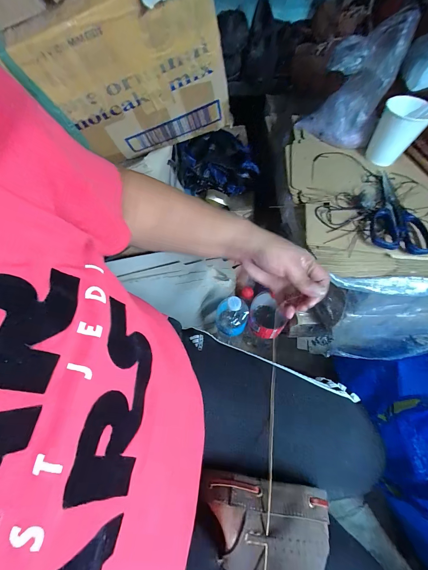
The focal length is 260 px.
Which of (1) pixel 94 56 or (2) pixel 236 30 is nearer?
(1) pixel 94 56

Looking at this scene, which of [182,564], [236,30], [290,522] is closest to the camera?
[182,564]

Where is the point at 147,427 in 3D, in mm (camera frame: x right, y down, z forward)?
(-46, 98, 177)

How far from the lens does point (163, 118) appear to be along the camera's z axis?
0.39m

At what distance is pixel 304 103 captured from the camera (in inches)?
22.71

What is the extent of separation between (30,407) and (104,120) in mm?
394

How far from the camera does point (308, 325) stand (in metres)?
0.62

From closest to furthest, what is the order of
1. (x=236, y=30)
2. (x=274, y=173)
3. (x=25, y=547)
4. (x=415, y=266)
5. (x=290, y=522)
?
(x=25, y=547)
(x=290, y=522)
(x=415, y=266)
(x=274, y=173)
(x=236, y=30)

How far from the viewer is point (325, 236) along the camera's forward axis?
1.277ft

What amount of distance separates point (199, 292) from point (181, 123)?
37.4cm

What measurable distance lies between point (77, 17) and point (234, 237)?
292 millimetres

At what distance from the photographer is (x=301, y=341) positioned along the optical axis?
0.78 m

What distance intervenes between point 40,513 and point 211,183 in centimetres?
55.4

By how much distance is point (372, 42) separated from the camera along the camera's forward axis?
385 millimetres

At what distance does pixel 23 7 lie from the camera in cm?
26.6

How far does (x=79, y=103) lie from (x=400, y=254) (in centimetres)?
49.4

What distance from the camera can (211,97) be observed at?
0.38 meters

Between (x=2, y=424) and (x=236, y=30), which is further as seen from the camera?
(x=236, y=30)

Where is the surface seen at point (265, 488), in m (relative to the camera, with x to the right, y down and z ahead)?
(0.051, 0.201, 0.258)

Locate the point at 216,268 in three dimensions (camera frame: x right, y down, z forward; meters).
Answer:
(0.005, -0.042, 0.626)

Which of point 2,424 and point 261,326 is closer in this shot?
point 2,424

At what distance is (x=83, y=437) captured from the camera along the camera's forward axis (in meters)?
0.13

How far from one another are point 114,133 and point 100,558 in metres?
0.47
